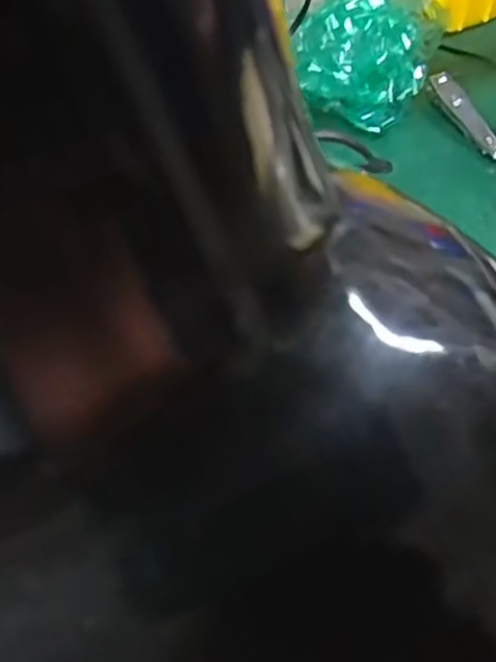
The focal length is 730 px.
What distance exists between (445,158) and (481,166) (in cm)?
2.3

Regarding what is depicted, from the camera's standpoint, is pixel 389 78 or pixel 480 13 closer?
pixel 389 78

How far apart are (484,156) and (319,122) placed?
0.345 feet

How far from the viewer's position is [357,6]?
0.41 m

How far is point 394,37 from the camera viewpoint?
1.418ft

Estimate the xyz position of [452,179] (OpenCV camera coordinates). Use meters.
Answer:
(0.127, -0.094, 0.445)

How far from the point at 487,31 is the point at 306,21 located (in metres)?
0.19

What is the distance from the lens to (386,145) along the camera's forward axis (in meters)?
0.46

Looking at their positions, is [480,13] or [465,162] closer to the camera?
[465,162]

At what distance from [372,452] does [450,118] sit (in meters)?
0.44

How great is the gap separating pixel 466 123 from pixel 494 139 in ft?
0.07

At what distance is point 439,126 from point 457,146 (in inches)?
0.77

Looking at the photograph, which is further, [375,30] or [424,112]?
[424,112]

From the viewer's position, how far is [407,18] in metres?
0.43

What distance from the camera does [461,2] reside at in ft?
1.62

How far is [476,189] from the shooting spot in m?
0.43

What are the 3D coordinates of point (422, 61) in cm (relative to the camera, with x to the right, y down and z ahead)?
(11.1, -17.0, 45.5)

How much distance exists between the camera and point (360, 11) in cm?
41.2

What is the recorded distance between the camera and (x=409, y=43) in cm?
44.0

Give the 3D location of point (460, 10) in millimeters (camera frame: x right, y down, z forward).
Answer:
(147, -221, 497)

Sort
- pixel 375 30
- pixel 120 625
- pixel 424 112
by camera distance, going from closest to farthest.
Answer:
pixel 120 625 < pixel 375 30 < pixel 424 112

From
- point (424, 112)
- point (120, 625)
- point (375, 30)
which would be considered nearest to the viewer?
point (120, 625)

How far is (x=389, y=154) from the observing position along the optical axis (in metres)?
0.46
